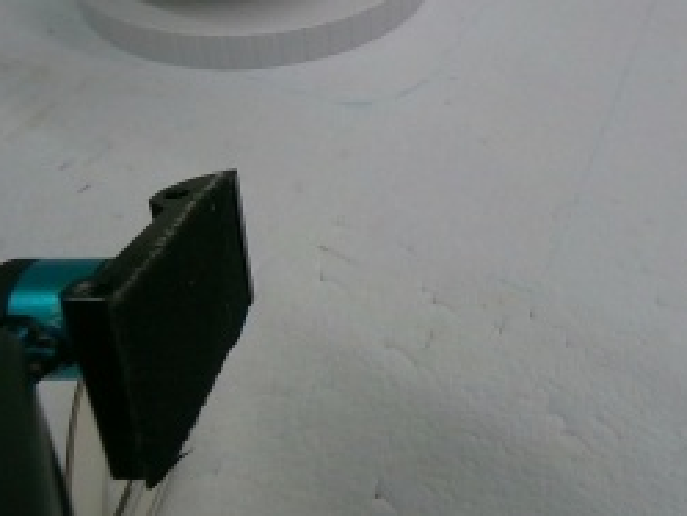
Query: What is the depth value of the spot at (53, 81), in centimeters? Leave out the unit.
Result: 24.8
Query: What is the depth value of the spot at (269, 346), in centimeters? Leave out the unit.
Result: 16.5
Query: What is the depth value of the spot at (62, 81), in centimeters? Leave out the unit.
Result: 24.8
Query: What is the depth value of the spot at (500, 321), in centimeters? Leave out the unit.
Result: 16.3
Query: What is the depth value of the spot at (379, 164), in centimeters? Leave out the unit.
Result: 20.6
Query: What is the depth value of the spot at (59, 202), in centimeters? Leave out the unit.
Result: 20.5
